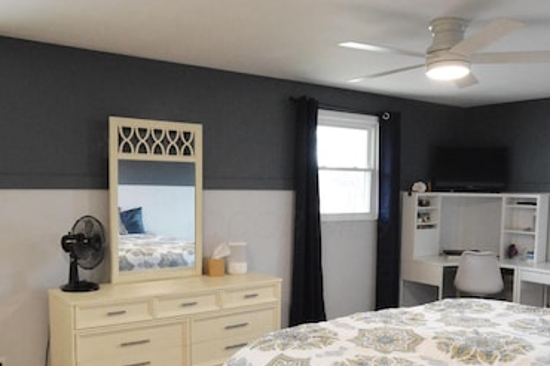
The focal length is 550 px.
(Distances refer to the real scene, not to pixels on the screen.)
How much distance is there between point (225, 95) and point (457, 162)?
8.35 ft

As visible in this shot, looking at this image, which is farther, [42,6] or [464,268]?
[464,268]

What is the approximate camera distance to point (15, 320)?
11.5ft

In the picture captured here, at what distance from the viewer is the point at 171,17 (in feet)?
9.89

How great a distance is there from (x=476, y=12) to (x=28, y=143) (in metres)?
2.73

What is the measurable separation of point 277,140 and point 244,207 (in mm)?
633

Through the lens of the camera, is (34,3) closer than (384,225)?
Yes

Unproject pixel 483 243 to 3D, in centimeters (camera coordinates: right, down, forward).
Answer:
(218, 63, 568)

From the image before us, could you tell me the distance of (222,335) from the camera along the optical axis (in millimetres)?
3712

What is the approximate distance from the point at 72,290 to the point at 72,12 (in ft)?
5.34

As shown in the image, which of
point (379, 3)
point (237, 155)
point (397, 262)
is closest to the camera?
point (379, 3)

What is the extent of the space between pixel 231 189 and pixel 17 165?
152 cm

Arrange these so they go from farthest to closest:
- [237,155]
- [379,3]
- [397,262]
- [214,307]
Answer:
[397,262] → [237,155] → [214,307] → [379,3]

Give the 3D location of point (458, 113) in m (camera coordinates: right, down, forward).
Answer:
(1.96, -0.73, 5.92)

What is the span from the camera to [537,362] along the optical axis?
7.27ft

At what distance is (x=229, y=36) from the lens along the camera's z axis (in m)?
3.36

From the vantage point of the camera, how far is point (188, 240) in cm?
405

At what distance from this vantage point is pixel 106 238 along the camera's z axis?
3755 millimetres

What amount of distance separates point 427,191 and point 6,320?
3.86 metres

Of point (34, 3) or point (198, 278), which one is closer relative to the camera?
point (34, 3)

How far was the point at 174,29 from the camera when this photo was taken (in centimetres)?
323

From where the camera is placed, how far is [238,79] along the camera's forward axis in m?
4.42

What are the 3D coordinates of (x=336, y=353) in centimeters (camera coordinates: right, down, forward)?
(27, 73, 234)
